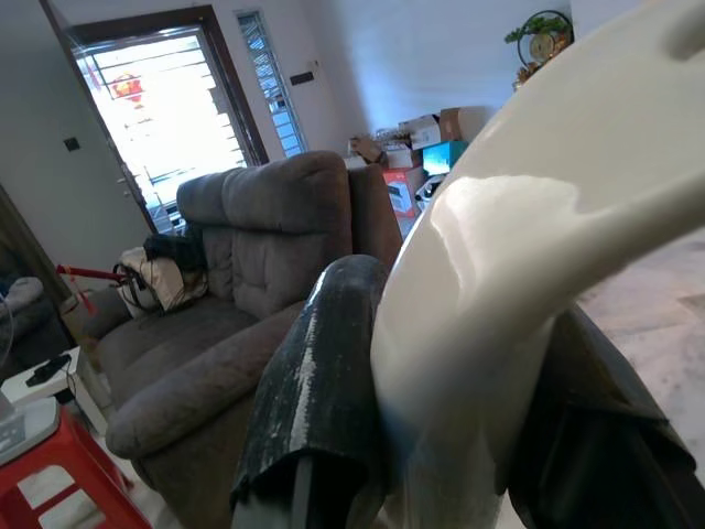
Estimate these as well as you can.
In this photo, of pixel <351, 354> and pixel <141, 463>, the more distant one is pixel <141, 463>.
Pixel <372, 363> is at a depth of 6.1 cm.
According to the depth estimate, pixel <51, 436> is 122.5 cm from the camera.
